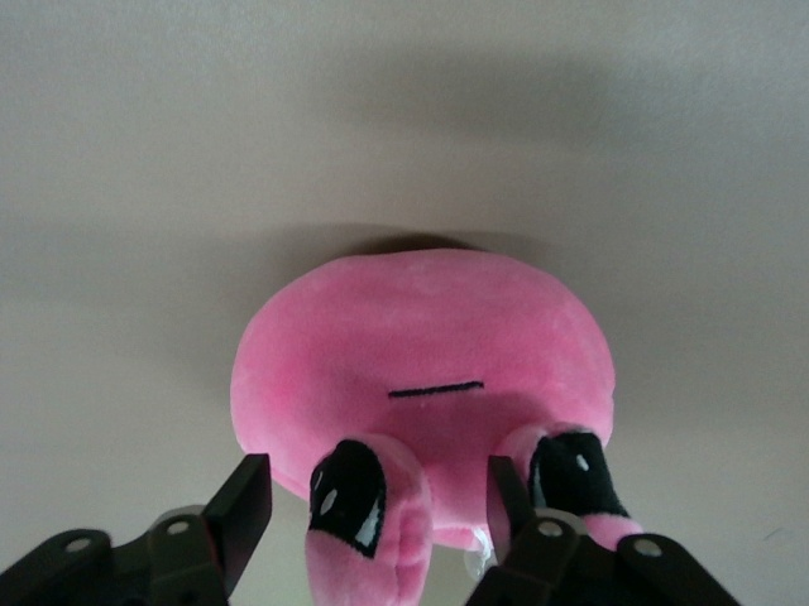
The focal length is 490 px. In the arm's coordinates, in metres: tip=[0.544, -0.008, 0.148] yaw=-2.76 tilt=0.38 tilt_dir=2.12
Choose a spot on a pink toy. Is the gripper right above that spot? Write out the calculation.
Pink toy: pixel (388, 371)
Spot straight below the gripper: (377, 493)
Offset right in the image ≈ 0.005 m
Offset up in the image ≈ 0.027 m
Image right, in the arm's axes = (cos(yaw), sin(yaw)) = (cos(-2.76), sin(-2.76)) = (-0.928, -0.372)
Image up, in the arm's axes = (-sin(yaw), cos(yaw)) = (0.372, -0.928)
Move = offset right · image right + offset up · image up = 0.005 · (-0.928, -0.372) + 0.027 · (0.372, -0.928) = (0.005, -0.027) m
New position = tip + move = (0.544, -0.008) + (0.005, -0.027) = (0.549, -0.035) m
Length of the move = √(0.005² + (-0.027)²) = 0.027 m
Lined up (within 0.02 m)? 0.027 ≥ 0.02, so no
